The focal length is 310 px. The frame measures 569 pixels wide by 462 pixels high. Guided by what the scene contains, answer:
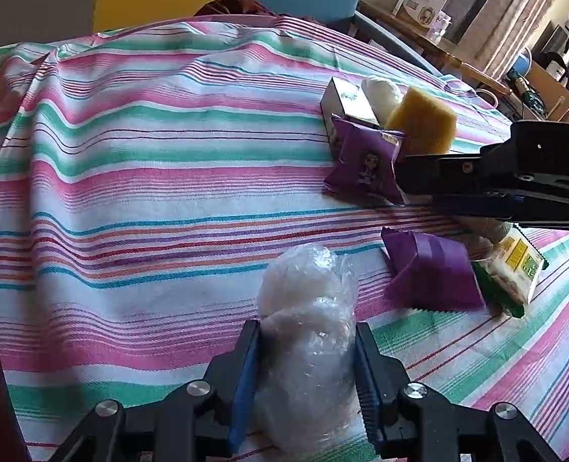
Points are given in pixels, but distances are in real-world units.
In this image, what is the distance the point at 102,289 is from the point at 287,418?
91 mm

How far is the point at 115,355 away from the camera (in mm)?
95

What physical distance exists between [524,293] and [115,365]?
24.5 cm

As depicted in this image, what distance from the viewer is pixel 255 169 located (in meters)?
0.192

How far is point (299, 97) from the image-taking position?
270 mm

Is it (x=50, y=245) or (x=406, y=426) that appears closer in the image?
(x=406, y=426)

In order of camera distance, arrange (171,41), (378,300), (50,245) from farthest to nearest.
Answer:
(171,41) > (378,300) > (50,245)

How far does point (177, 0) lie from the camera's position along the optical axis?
0.603 meters

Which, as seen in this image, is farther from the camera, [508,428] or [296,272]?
[296,272]

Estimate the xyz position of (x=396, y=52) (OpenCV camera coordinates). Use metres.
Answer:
(0.283, -0.477, 0.679)

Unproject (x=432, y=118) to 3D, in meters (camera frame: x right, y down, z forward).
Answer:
(0.109, -0.086, 0.204)

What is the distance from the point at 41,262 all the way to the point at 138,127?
0.116m

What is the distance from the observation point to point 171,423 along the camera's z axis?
6.1 cm

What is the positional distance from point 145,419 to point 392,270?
0.150 m

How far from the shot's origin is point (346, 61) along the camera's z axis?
1.192ft

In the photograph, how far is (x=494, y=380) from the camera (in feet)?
0.461

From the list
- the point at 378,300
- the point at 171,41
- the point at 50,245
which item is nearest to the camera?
the point at 50,245

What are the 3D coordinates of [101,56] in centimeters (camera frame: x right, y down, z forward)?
(-18.3, -17.5, 23.1)

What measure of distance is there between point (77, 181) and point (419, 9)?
4.146 ft

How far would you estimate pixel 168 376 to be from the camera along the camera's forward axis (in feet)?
0.338

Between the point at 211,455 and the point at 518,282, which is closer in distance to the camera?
the point at 211,455

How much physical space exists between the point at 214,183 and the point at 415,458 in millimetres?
161

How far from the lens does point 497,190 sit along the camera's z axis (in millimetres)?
107
